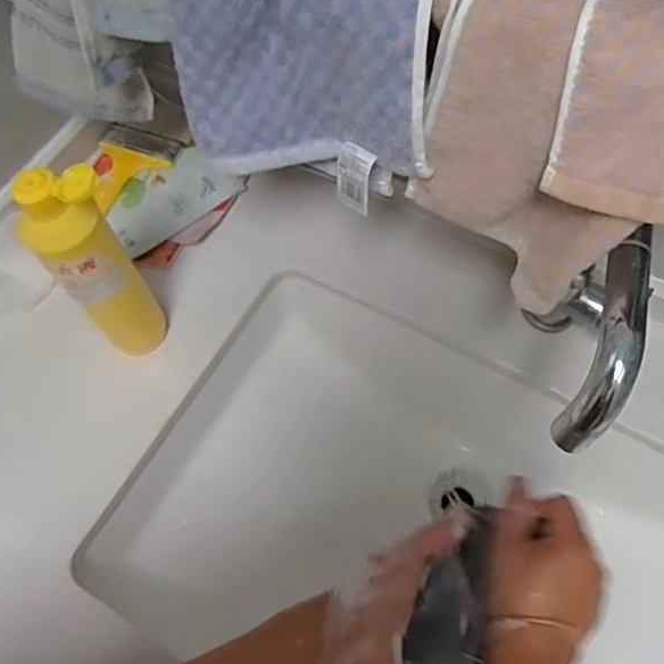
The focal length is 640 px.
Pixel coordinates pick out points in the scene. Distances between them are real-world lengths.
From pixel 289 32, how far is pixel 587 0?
0.17m

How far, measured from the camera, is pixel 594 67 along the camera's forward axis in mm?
291

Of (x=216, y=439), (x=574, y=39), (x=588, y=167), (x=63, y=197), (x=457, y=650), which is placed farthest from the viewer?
(x=216, y=439)

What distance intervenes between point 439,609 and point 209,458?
0.991 feet

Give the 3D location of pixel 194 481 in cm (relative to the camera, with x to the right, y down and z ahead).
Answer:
(-13.6, 14.6, 65.2)

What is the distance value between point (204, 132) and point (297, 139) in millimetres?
65

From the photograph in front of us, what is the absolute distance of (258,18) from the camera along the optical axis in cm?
36.8

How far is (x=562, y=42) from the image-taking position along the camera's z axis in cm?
29.3

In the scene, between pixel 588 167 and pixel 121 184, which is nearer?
pixel 588 167

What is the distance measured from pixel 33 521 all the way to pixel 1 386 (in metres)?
0.13

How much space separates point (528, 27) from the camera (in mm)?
298

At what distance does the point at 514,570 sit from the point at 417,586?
0.07m

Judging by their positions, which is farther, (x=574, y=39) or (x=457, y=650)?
(x=457, y=650)

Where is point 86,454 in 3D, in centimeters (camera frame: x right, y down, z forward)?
(-23.8, 11.6, 63.8)

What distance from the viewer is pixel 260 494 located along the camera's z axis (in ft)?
2.26

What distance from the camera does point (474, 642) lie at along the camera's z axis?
0.43 metres

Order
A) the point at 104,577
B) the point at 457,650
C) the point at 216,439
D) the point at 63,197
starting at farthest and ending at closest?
the point at 216,439, the point at 104,577, the point at 457,650, the point at 63,197

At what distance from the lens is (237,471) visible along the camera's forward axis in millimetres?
676

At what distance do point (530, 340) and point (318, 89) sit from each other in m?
0.33

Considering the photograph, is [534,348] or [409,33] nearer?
[409,33]

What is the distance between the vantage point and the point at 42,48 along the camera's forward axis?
0.48m

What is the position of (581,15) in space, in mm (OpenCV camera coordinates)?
(117, -149, 286)

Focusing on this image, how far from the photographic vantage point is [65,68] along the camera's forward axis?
494 mm
